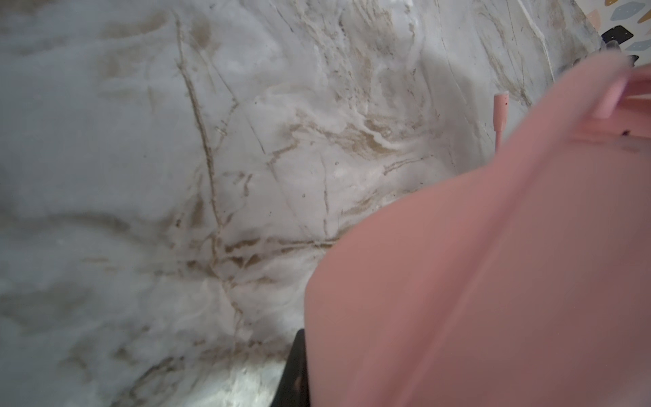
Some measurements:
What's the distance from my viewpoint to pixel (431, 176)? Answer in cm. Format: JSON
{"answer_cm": 17.7}

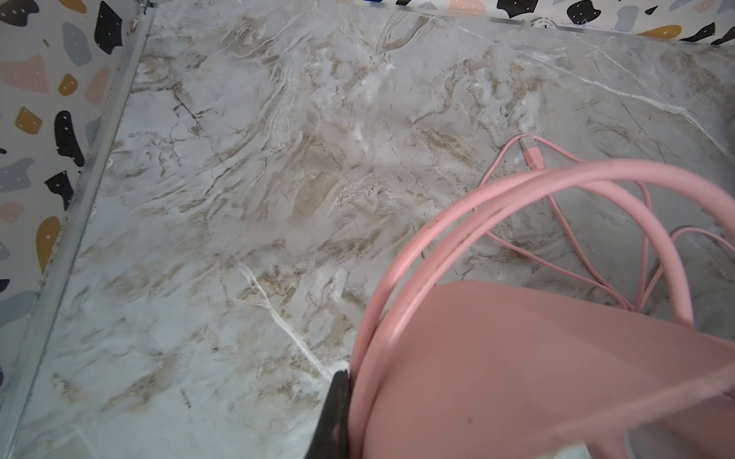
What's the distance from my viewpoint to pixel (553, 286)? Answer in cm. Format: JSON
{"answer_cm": 27.0}

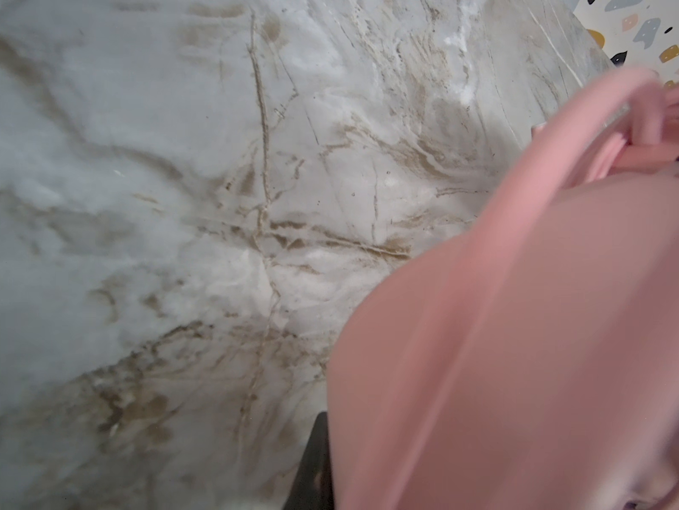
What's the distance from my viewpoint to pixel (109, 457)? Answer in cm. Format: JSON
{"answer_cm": 9.1}

